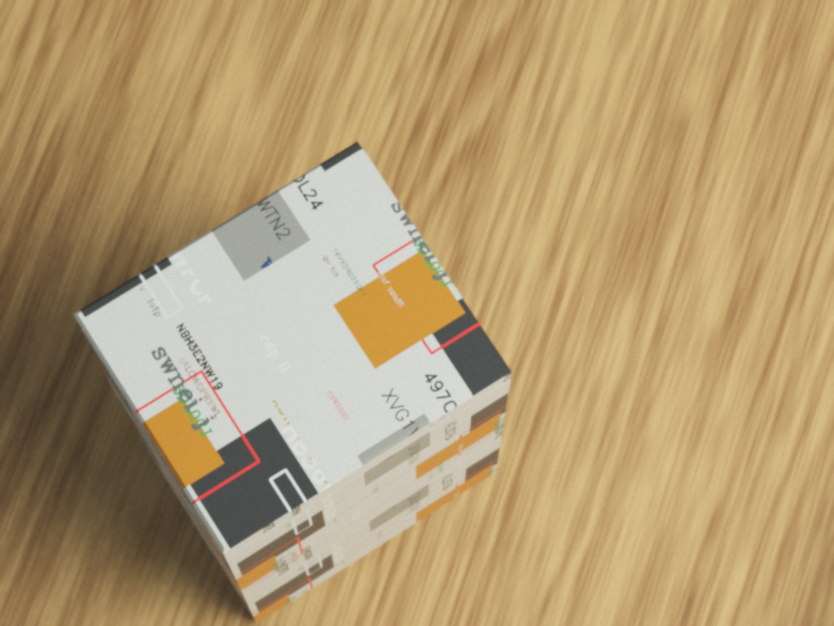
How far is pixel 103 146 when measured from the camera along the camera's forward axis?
2.430 ft

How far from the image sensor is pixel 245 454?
58.9cm

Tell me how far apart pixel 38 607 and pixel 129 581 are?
1.03 inches

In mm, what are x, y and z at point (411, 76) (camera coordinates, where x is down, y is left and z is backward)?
(-70, 2, -746)

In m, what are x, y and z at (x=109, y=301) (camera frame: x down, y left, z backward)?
(-0.003, 0.073, -0.599)

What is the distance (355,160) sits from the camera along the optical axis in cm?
60.7

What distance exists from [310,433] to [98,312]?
59mm

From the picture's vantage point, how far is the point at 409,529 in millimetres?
712

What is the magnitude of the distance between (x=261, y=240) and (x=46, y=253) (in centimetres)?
14.8

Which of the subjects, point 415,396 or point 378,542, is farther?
point 378,542

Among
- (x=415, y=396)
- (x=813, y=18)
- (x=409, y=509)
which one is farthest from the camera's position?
(x=813, y=18)

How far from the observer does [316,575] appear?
0.692 m

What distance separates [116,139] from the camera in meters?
0.741

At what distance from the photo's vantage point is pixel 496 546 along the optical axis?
0.711 meters

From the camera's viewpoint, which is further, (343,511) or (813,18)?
(813,18)

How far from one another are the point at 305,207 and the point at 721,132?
0.182 metres

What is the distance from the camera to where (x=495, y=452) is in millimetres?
686

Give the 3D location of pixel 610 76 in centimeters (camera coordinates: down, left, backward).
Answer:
(-7.0, -5.7, -74.6)

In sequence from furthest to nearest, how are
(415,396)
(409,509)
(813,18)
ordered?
1. (813,18)
2. (409,509)
3. (415,396)

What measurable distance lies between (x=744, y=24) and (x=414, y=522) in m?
0.180

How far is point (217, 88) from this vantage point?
0.745 m

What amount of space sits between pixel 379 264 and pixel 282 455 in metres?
0.052
